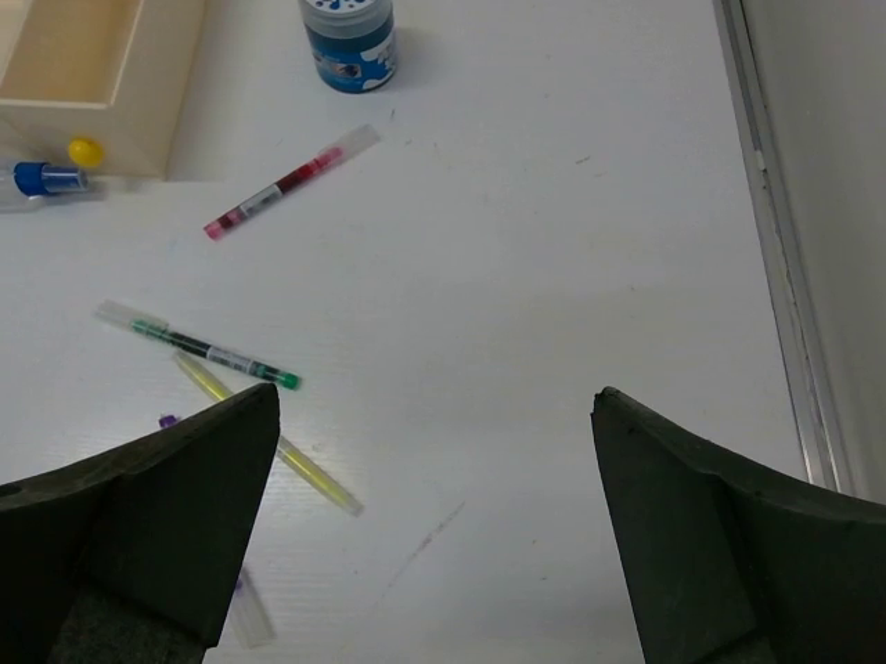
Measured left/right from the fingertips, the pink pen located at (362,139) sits 6.6 centimeters left.
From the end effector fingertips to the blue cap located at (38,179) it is 36.8 centimeters.
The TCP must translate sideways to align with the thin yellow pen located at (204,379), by 15.4 centimeters left.
